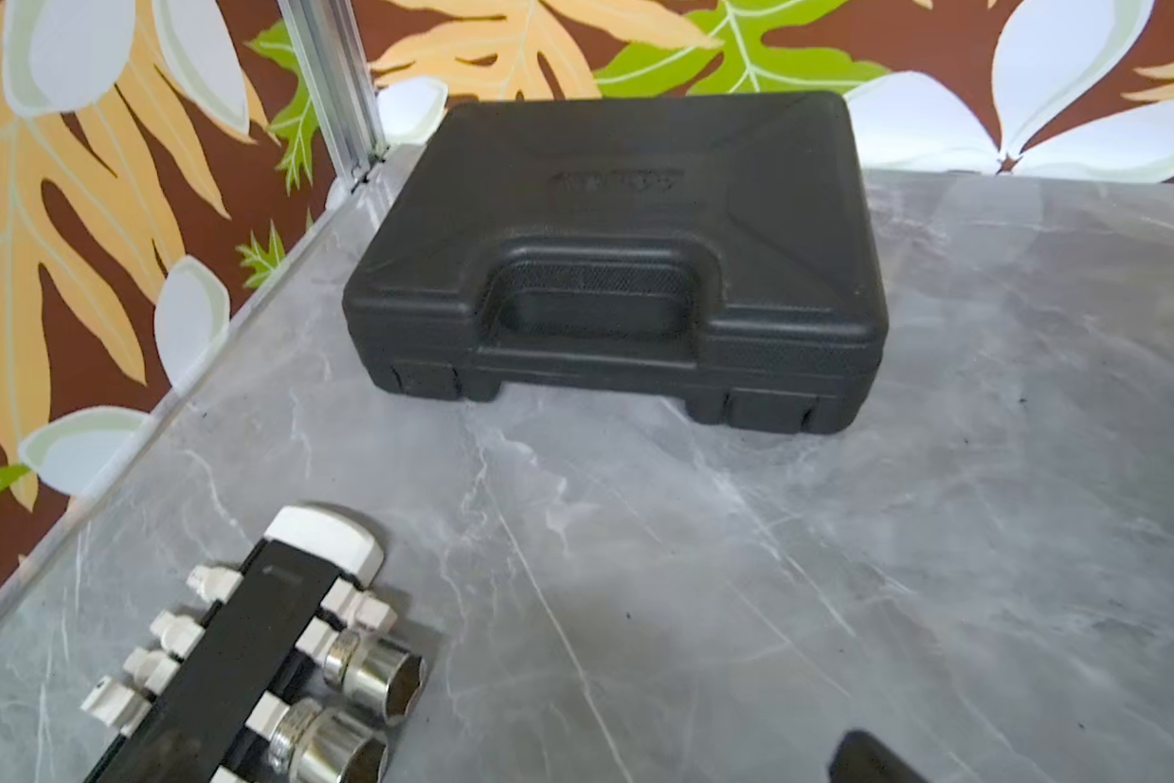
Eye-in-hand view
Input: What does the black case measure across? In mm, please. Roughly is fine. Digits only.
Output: 225
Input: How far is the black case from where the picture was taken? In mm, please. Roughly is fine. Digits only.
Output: 283
